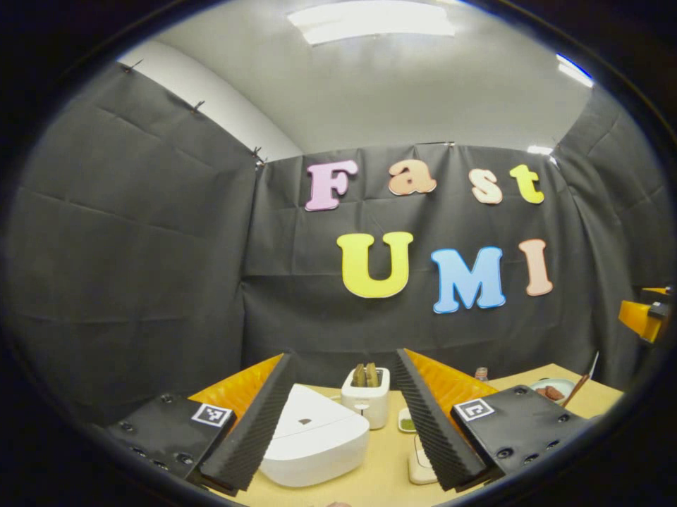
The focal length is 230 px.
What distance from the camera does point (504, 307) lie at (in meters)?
0.76

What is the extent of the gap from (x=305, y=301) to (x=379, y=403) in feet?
2.11

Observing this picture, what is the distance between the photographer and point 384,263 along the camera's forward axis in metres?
0.99

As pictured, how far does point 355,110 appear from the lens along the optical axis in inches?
89.18

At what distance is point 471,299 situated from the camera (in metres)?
0.83

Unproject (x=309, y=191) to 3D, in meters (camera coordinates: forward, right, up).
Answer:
(1.239, -0.168, 0.402)

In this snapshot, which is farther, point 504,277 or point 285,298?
point 285,298

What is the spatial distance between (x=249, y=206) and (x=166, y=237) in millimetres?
662

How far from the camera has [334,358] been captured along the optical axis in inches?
35.71

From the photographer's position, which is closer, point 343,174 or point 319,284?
point 319,284

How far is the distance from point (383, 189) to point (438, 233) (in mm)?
386

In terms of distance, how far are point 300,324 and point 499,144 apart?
3275 mm

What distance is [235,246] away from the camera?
116.5 centimetres

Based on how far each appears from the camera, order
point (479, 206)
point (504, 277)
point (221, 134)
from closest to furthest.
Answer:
point (504, 277) < point (479, 206) < point (221, 134)

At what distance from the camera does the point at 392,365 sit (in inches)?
32.77

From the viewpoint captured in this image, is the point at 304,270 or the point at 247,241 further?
the point at 247,241

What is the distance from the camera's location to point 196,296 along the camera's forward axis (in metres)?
0.87

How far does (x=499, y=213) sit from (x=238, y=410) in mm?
1217

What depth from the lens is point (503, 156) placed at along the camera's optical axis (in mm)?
970

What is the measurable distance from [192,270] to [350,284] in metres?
0.73

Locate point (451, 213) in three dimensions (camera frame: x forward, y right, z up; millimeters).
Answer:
(964, 540, 221)

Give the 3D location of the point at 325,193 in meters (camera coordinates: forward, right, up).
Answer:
(1.206, -0.073, 0.375)

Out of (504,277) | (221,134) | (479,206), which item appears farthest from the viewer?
(221,134)
